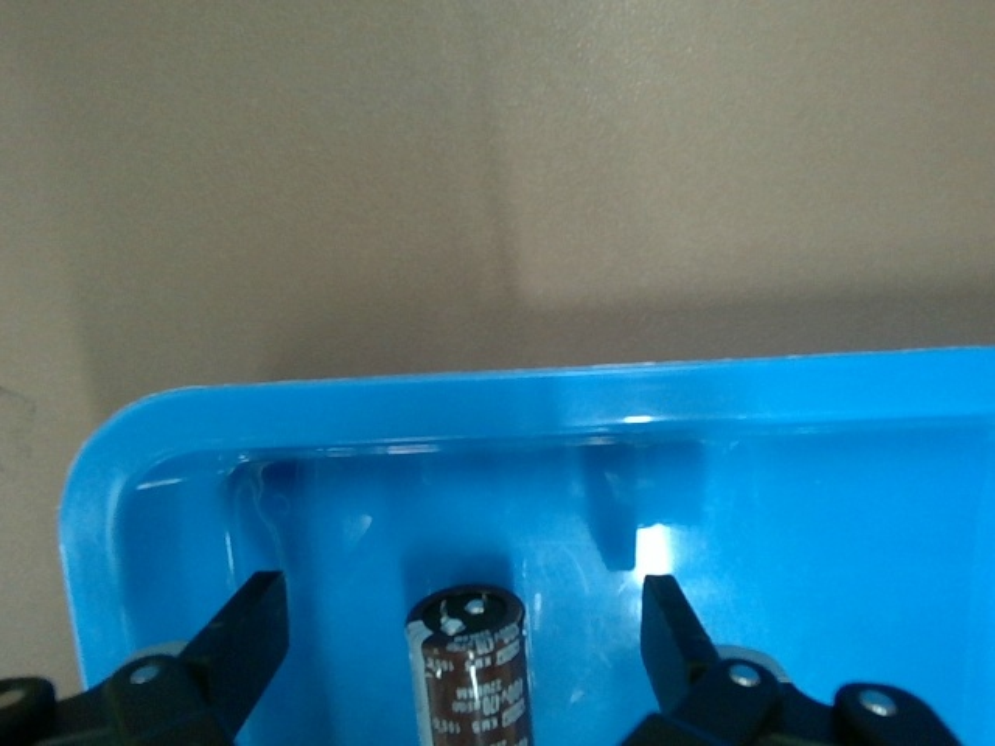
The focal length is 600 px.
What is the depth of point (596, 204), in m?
0.152
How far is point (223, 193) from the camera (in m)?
0.155
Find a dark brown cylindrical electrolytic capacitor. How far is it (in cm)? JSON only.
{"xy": [464, 630], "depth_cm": 14.4}
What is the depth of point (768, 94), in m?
0.147
